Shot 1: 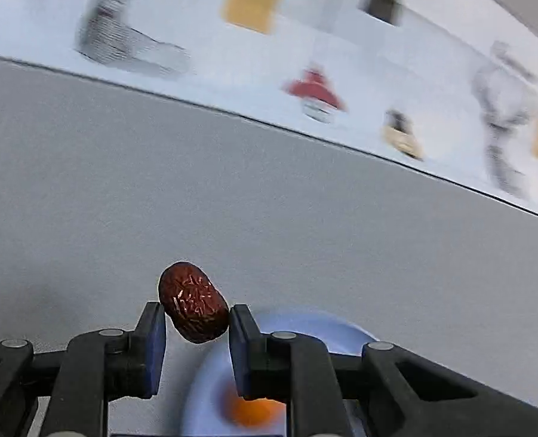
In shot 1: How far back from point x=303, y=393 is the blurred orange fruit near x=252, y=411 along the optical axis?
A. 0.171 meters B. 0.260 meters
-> A
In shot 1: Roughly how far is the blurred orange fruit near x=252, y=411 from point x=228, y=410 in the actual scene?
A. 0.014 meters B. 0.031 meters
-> A
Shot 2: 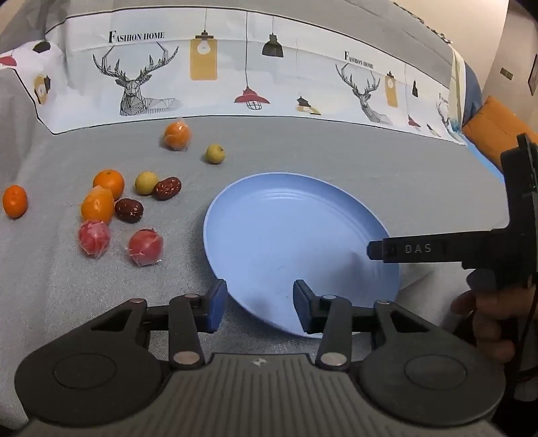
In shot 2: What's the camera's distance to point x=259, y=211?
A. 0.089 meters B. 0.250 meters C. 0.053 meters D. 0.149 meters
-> B
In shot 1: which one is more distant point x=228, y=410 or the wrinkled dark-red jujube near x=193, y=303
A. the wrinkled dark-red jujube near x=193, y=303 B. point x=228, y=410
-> B
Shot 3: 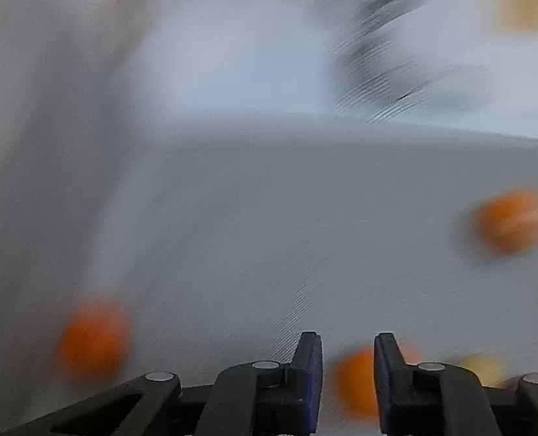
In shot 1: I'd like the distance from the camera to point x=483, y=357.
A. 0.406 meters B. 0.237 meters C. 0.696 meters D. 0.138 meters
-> A
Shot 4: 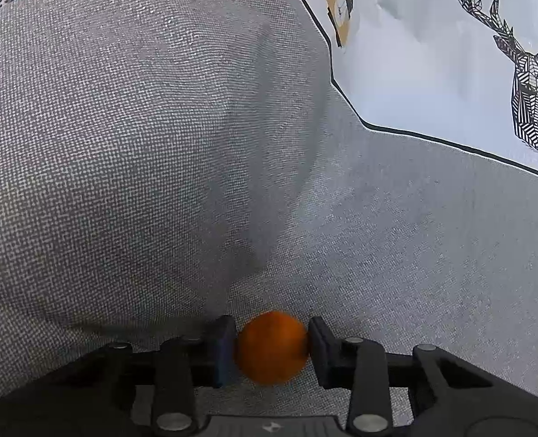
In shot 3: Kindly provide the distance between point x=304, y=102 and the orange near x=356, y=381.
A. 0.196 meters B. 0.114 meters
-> A
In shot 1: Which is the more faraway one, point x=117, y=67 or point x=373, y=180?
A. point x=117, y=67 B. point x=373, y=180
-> B
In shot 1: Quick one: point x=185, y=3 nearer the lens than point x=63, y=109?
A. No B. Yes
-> A
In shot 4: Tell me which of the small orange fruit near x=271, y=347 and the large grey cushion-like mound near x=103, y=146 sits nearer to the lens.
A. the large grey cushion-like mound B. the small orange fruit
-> A
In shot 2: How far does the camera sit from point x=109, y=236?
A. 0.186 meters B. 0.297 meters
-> A
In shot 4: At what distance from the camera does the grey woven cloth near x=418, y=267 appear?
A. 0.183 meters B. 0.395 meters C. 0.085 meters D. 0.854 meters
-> A
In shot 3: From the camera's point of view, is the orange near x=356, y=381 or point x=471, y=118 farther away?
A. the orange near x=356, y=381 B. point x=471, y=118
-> B
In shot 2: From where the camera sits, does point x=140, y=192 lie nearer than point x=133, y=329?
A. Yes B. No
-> B
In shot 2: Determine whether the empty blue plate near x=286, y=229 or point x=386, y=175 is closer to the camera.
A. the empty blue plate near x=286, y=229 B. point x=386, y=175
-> A
